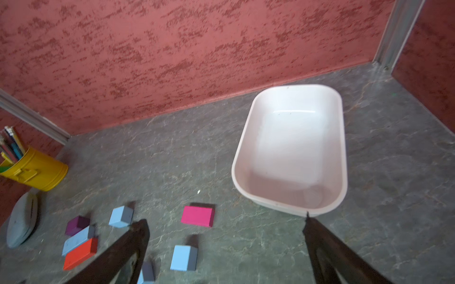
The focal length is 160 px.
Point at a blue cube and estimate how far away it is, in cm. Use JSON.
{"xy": [184, 258], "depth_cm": 25.1}
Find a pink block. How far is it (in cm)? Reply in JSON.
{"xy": [197, 216], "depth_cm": 29.9}
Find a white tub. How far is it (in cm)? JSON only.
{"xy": [290, 148], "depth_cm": 33.5}
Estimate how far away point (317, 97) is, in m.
0.336
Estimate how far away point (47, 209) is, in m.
0.463
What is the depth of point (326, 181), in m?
0.274
